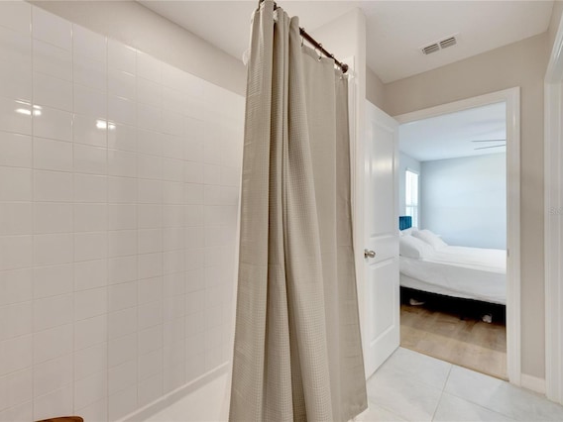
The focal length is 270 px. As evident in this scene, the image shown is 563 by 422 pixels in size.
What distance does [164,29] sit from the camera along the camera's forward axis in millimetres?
1673

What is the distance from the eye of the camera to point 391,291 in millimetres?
2308

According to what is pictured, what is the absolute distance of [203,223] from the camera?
1830 millimetres

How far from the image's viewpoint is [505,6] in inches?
66.3

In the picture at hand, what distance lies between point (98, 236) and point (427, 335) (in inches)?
117

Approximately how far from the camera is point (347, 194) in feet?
4.78

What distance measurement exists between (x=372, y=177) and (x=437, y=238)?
3728mm

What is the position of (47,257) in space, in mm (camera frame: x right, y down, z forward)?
(-1069, 210, 1172)

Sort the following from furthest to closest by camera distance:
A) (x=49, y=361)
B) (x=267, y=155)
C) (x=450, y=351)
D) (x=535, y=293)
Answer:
(x=450, y=351), (x=535, y=293), (x=49, y=361), (x=267, y=155)

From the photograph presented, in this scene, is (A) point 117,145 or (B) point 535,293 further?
(B) point 535,293

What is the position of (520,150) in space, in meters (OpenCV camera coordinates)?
(1.66, -0.42, 1.97)

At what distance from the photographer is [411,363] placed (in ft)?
7.34

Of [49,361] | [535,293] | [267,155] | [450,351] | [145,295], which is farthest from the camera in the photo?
[450,351]

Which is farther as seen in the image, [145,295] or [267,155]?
[145,295]

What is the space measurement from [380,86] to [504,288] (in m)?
2.43

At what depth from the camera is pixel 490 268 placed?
317 cm

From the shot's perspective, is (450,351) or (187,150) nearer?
(187,150)

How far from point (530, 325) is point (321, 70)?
2183mm

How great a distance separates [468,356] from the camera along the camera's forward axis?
2.36m

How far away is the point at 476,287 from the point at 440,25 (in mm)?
2627

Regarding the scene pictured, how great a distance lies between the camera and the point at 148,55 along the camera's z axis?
156 centimetres

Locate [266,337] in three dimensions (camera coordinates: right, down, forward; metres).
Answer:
(-0.06, 0.46, 0.98)

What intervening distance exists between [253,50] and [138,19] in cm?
104
